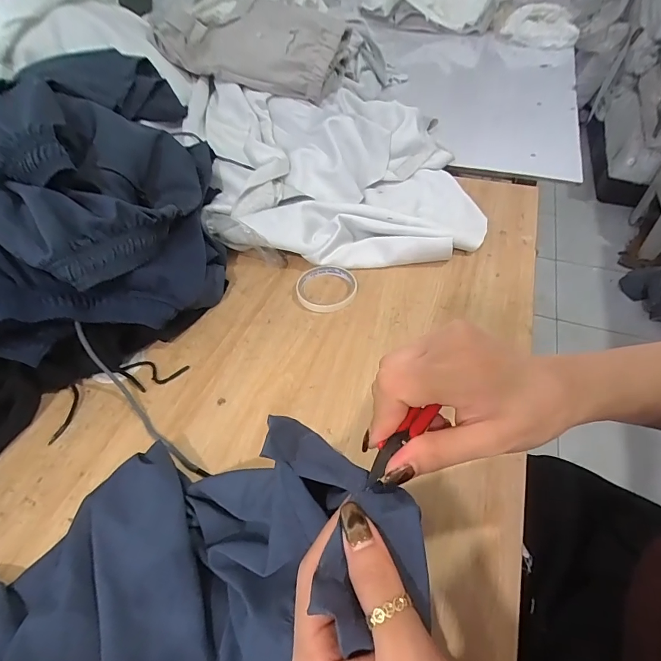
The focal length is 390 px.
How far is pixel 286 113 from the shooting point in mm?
739

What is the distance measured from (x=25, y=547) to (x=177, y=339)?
0.263m

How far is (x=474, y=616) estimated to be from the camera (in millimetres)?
326

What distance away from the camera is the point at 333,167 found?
2.356ft

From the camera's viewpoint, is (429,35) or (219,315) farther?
(429,35)

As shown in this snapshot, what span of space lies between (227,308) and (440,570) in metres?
0.411

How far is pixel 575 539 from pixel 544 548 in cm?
2.8

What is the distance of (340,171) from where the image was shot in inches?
28.24

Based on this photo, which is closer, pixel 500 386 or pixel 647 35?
pixel 500 386

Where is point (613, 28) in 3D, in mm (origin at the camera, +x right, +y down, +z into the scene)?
(1472, -1574, 2049)

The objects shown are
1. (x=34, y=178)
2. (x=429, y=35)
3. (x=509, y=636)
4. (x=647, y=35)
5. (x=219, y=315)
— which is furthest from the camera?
(x=647, y=35)

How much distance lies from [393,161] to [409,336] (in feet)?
1.398

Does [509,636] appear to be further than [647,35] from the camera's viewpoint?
No

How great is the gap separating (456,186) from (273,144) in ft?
1.160

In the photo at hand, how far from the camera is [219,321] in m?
0.555

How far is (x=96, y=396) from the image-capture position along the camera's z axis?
1.569 feet

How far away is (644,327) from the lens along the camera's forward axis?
1.523 m

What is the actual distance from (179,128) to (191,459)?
1.856ft

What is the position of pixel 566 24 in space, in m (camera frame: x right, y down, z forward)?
(0.771, -1.002, 1.288)

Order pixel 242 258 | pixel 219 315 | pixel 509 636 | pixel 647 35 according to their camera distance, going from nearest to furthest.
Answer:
pixel 509 636
pixel 219 315
pixel 242 258
pixel 647 35

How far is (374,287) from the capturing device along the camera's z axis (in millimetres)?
587

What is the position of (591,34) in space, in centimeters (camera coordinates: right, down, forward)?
(136.5, -154.5, 205.7)

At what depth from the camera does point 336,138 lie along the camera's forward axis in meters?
0.724
